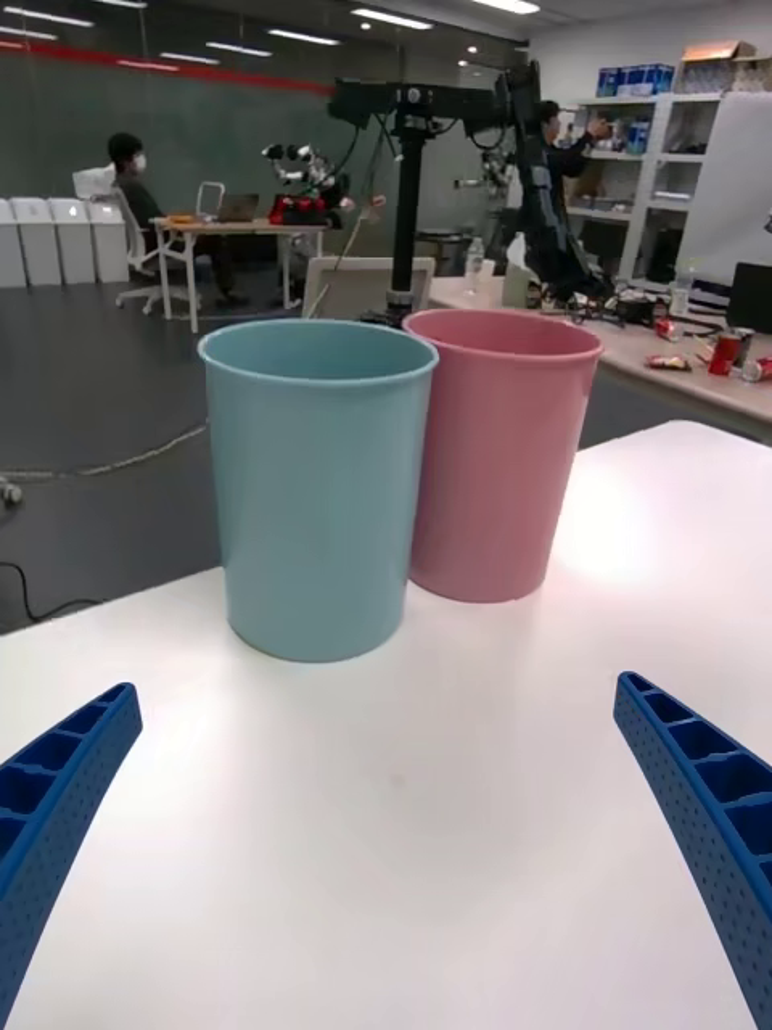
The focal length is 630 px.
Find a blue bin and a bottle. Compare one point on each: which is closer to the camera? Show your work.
Blue bin: pixel (317, 459), depth ≈ 39.4 cm
Bottle: pixel (475, 255), depth ≈ 253.1 cm
Comparison: 39.4 < 253.1
Answer: blue bin
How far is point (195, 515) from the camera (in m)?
2.569
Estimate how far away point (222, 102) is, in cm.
634.7
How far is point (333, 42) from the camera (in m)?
6.662
